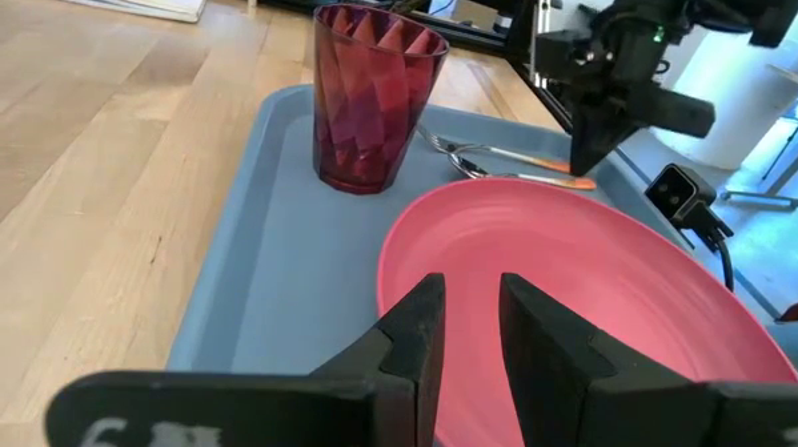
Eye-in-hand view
* **TCP to the fork at (448, 147) along tool axis:** 331 millimeters
* **lateral move to align with the cup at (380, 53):** Left: 41 millimeters
* **fingertips → the plate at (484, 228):** 222 millimeters
* **measured depth of the cup:** 261 millimeters
